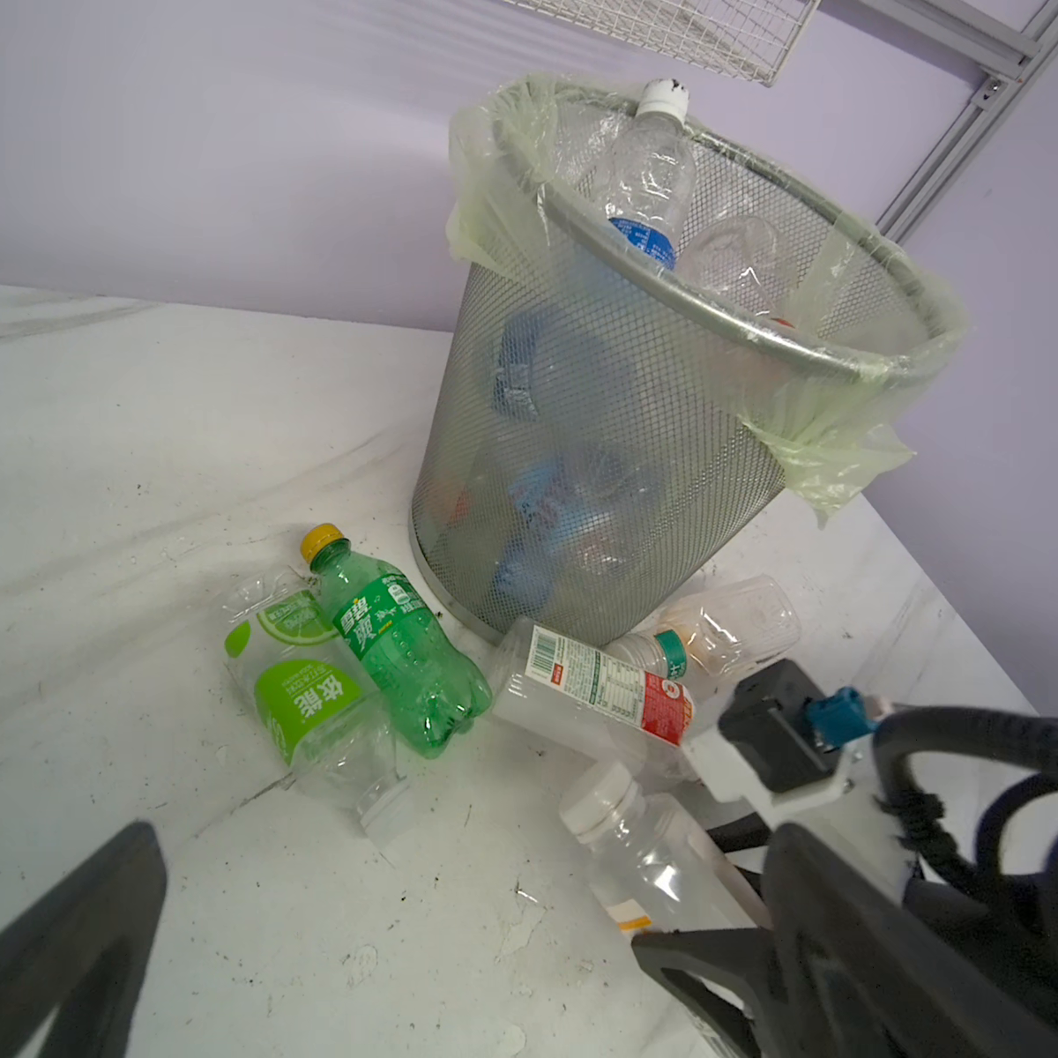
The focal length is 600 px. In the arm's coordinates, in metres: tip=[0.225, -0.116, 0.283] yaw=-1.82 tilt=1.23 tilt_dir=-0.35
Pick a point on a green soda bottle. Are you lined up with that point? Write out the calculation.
Green soda bottle: pixel (428, 677)
Where the gripper would land, going straight down: (292, 1036)
Gap right in the picture ≈ 0.044 m
Gap up in the picture ≈ 0.154 m
Picture right, in the arm's axes = (cos(yaw), sin(yaw)) = (cos(-1.82), sin(-1.82)) = (-0.247, -0.969)
Picture up, in the arm's axes = (-sin(yaw), cos(yaw)) = (0.969, -0.247)
Move = gap right × picture right + gap up × picture up = 0.044 × (-0.247, -0.969) + 0.154 × (0.969, -0.247) = (0.138, -0.081) m
Target = tip + move = (0.225, -0.116) + (0.138, -0.081) = (0.363, -0.197) m
Distance to move = √(0.138² + (-0.081)²) = 0.160 m
Lined up (within 0.02 m)? 0.160 ≥ 0.02, so no
